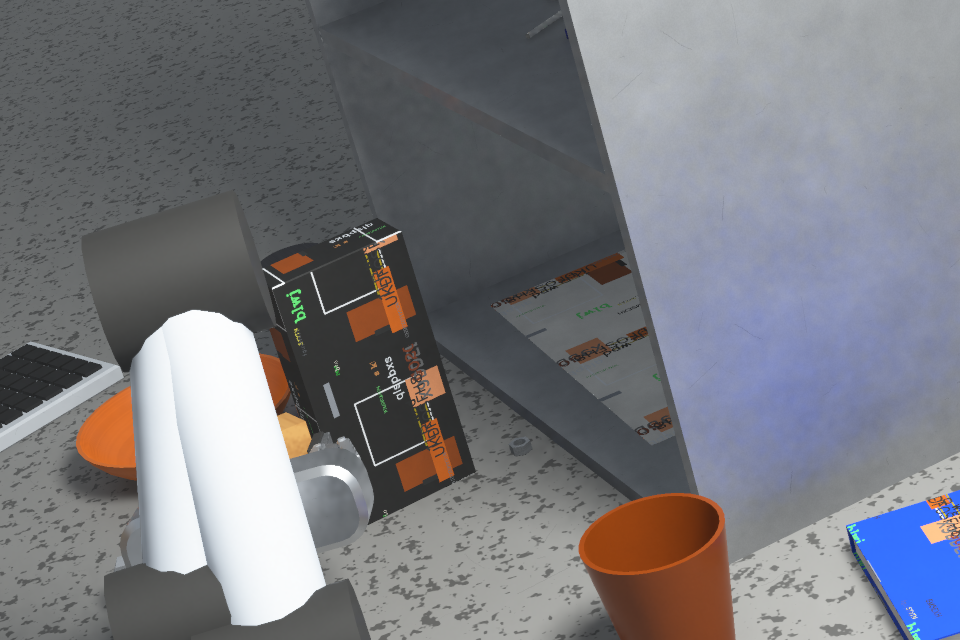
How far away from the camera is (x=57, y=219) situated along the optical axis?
2241 mm

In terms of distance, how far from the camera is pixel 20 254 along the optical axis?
218.0 cm

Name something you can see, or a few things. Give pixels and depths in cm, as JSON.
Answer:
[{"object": "nut", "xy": [520, 446], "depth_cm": 155.4}]

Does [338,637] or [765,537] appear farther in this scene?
[765,537]

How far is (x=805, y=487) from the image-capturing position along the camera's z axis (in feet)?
4.504

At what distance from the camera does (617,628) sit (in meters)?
1.267

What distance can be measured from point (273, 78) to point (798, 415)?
1211mm

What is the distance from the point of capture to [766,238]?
131.4 centimetres

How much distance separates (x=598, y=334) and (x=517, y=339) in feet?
0.208

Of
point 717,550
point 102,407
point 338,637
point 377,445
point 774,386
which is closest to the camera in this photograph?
point 338,637

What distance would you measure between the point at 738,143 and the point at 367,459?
14.13 inches

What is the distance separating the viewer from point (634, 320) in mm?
1668

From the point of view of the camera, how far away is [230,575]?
1137 mm

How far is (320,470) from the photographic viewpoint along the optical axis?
129.3 cm

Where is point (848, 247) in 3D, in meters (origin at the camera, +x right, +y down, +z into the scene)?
(0.207, -0.041, 1.338)

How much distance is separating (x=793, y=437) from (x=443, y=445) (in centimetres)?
26.9

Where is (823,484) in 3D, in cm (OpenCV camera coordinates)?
(19.9, 9.5, 137.7)

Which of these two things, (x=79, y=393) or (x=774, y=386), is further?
(x=79, y=393)
